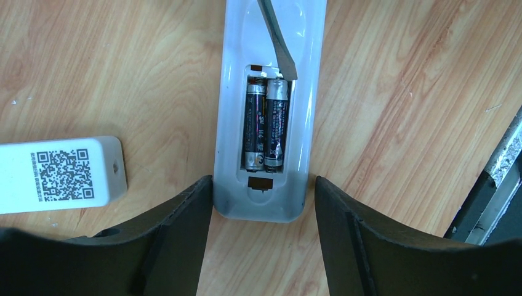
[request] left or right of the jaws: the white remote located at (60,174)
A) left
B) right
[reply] A) left
